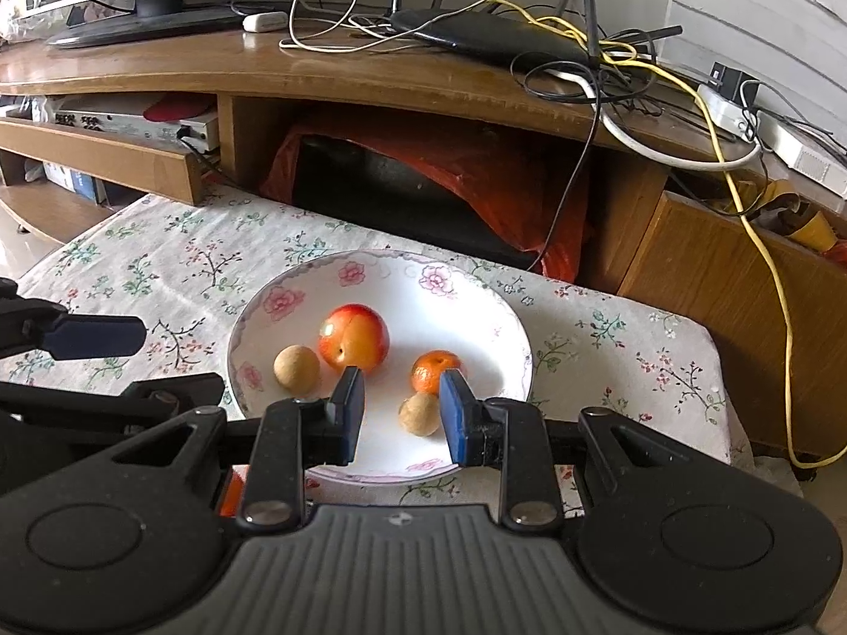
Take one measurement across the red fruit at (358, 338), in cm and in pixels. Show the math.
True span ~ 4.3 cm
Endpoints: (318, 338), (389, 339)
Apparent span = sqrt((389 - 318)**2 + (339 - 338)**2) = 71 px
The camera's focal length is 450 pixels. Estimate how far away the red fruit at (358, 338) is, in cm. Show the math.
Distance from the camera = focal length * true span / apparent span = 450 * 4.3 / 71 = 27.3 cm
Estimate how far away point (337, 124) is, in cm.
47.4
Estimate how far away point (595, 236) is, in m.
0.508
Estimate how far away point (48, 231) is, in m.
0.600
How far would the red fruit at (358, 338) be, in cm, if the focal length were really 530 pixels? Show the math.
Distance from the camera = focal length * true span / apparent span = 530 * 4.3 / 71 = 32.1 cm
